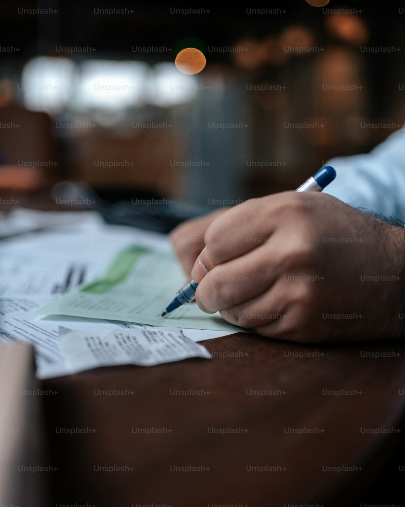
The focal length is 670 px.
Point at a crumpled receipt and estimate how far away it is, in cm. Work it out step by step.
Pixel: (127, 347)
Opposite edges: (62, 349), (204, 347)
Span in the image = sqrt((204 - 62)**2 + (349 - 347)**2) = 142 px
Physical span ~ 7.9 cm
Depth = focal length * physical span / span in the image = 670 * 7.9 / 142 = 37.3 cm
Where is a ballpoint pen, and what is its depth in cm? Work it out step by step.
Pixel: (305, 186)
Opposite edges: (161, 316), (333, 168)
Span in the image = sqrt((333 - 161)**2 + (316 - 168)**2) = 227 px
Physical span ~ 14.1 cm
Depth = focal length * physical span / span in the image = 670 * 14.1 / 227 = 41.6 cm
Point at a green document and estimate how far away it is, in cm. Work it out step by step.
Pixel: (138, 295)
Opposite edges: (47, 304), (247, 330)
Span in the image = sqrt((247 - 47)**2 + (330 - 304)**2) = 202 px
Physical span ~ 14.2 cm
Depth = focal length * physical span / span in the image = 670 * 14.2 / 202 = 47.1 cm
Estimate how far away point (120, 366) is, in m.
0.35
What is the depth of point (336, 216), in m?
0.38
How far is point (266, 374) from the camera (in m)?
0.36
